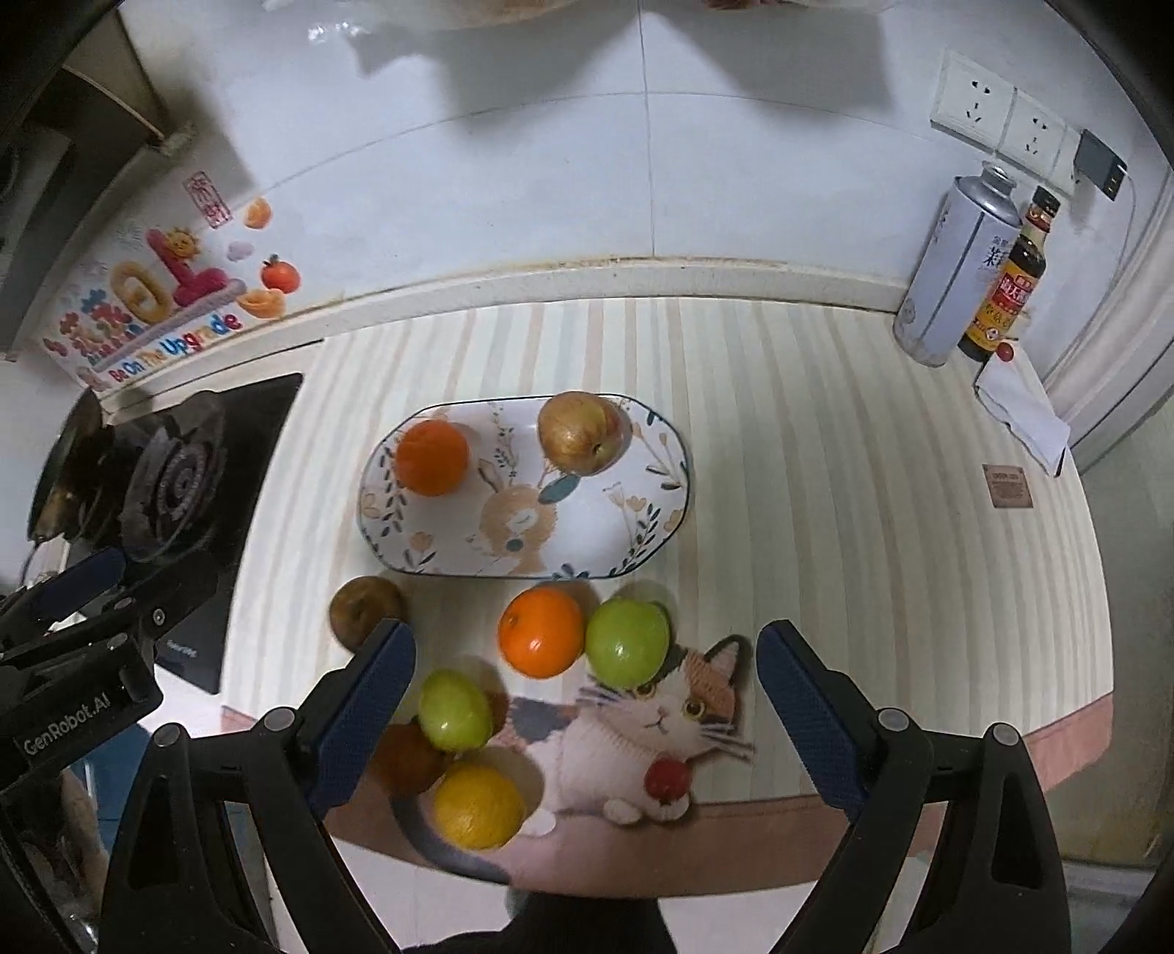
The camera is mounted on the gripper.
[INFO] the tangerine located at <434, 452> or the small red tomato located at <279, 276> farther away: The small red tomato
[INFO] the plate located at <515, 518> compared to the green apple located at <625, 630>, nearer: The green apple
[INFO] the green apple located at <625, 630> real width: 5.3 centimetres
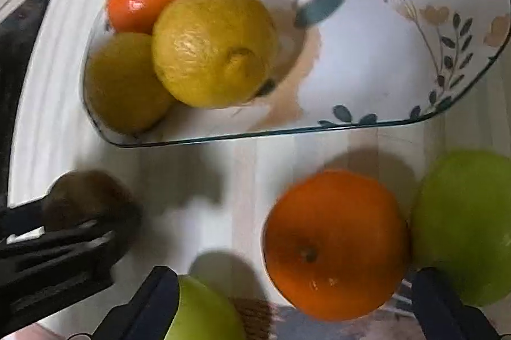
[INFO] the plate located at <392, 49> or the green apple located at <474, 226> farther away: The plate
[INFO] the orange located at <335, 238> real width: 5.7 centimetres
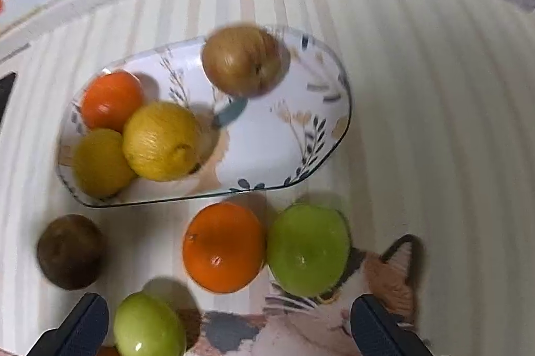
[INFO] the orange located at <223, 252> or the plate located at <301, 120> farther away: The plate
